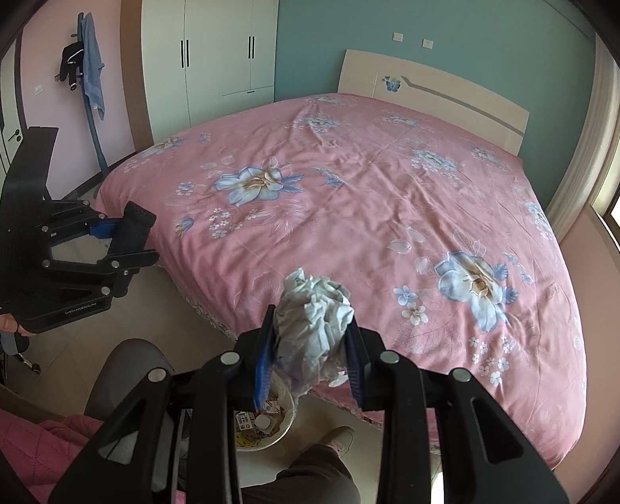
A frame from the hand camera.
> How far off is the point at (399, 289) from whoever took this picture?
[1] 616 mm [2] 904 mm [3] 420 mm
3
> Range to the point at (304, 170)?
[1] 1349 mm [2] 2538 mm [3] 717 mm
3
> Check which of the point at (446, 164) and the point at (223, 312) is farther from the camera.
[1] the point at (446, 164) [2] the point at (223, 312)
1
